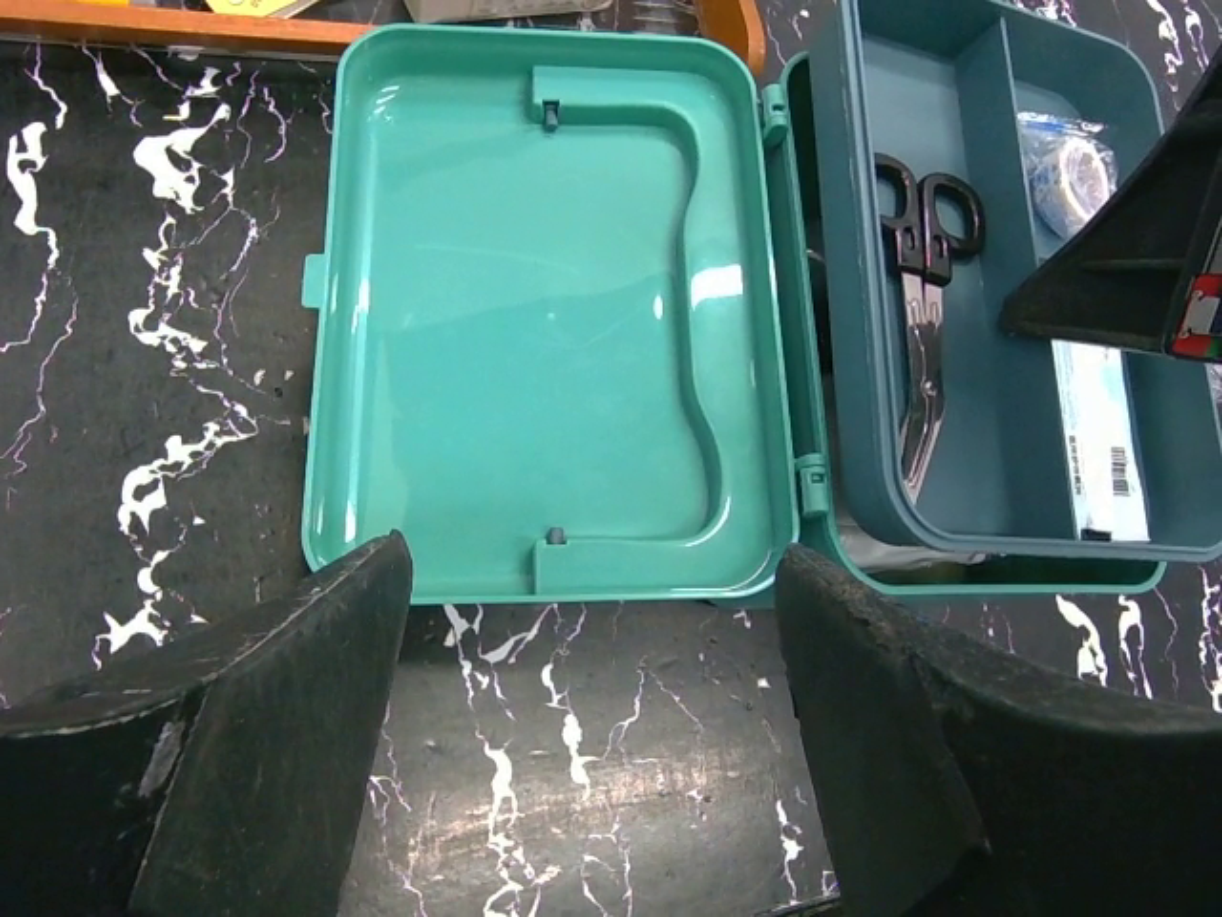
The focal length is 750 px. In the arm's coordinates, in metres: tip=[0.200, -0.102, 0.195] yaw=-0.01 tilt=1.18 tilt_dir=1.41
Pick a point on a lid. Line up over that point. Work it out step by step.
Lid: at (548, 377)
Spot straight below the gripper: (492, 601)
Offset right in the image: about 0.019 m
Offset up in the image: about 0.082 m
Image right, in the arm's axes = (cos(yaw), sin(yaw)) = (cos(-0.01), sin(-0.01)) = (1.000, -0.010)
Image up, in the arm's axes = (-sin(yaw), cos(yaw)) = (0.010, 1.000)
Move = offset right * image right + offset up * image up = 0.019 * (1.000, -0.010) + 0.082 * (0.010, 1.000) = (0.020, 0.082) m
New position = tip + move = (0.200, -0.102) + (0.020, 0.082) = (0.220, -0.020) m
Length of the move = sqrt(0.020^2 + 0.082^2) = 0.084 m
Lined up before the move (within 0.02 m)? 0.084 >= 0.02, so no
